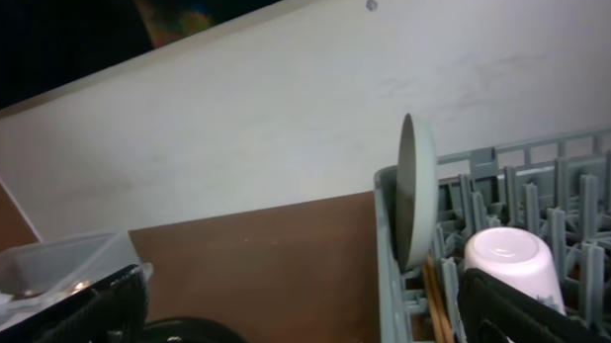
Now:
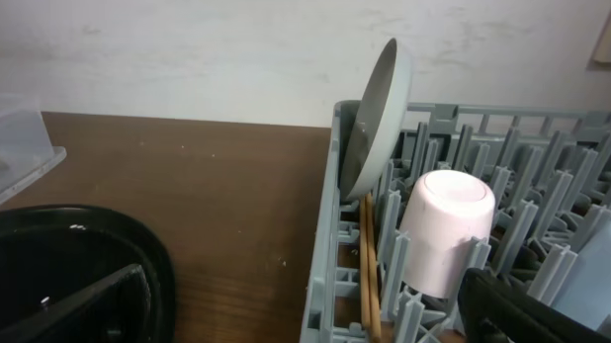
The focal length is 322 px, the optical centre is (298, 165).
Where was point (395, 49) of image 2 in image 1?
[412, 125]
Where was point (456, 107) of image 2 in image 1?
[492, 149]
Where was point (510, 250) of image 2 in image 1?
[593, 296]
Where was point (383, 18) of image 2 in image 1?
[398, 83]
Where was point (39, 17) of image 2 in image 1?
[118, 157]
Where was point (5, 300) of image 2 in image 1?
out of view
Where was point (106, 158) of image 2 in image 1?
[186, 265]
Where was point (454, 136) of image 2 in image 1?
[500, 176]
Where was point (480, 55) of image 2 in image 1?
[504, 89]
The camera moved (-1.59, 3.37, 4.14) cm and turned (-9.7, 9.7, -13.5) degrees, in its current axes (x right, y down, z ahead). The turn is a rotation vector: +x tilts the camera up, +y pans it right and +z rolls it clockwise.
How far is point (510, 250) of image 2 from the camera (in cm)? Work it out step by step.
In image 1: (593, 296)
Lens distortion: small
Corrected for the turn = (593, 296) rotated by (9.7, -9.7, 13.5) degrees = (467, 273)
Disparity in x = 467 − 510 = -43 px
Pixels from centre = 467 − 298 = 169 px
Depth = (focal length × move right − pixels from centre × move ahead) ÷ disparity = (322 × (-1.59) − 169 × 4.14) ÷ (-43) = (-511.98 − 699.66) ÷ (-43) = -1211.64 ÷ (-43) = 28.2 cm
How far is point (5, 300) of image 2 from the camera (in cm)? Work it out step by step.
In image 1: out of view, so can't triangulate
Depth by eye ≈ 28.8 cm
